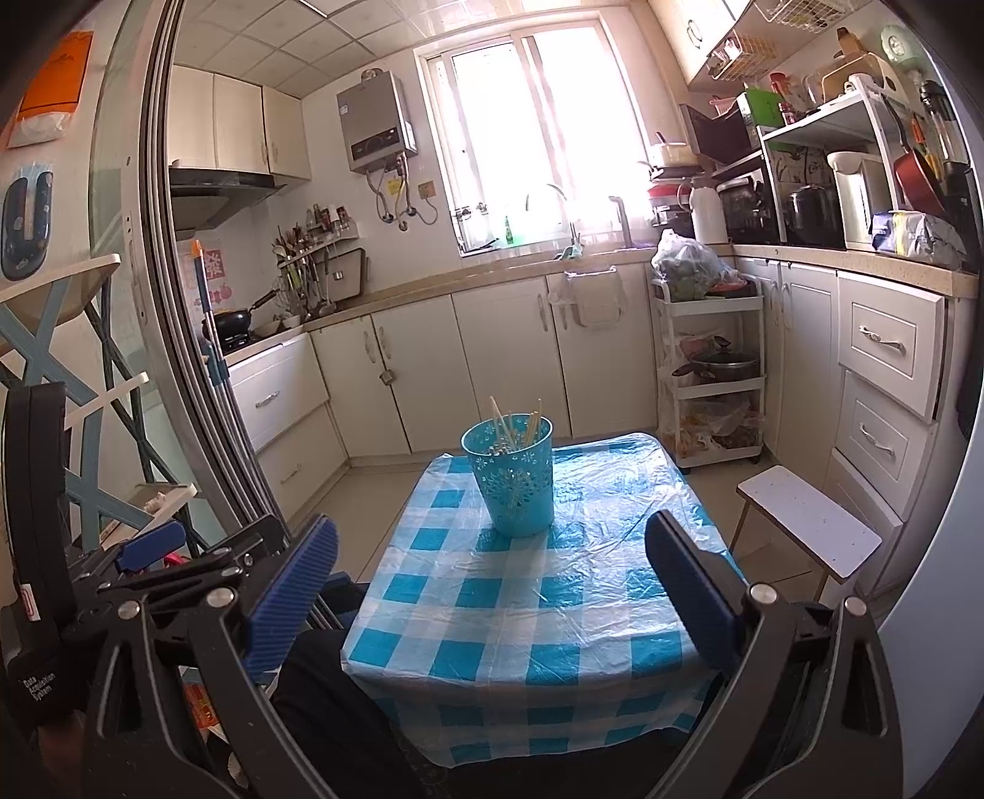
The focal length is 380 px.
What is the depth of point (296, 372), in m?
1.471
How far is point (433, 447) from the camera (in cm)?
171.4
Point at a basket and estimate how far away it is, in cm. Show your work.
Location: (514, 481)
Edges: (476, 479), (552, 477)
Size in pixels = sqrt((552 - 476)**2 + (479 - 477)**2) = 76 px
Real size ~ 11.0 cm
Distance = focal length * real size / size in pixels = 380 * 11.0 / 76 = 55.0 cm
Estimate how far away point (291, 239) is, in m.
1.819
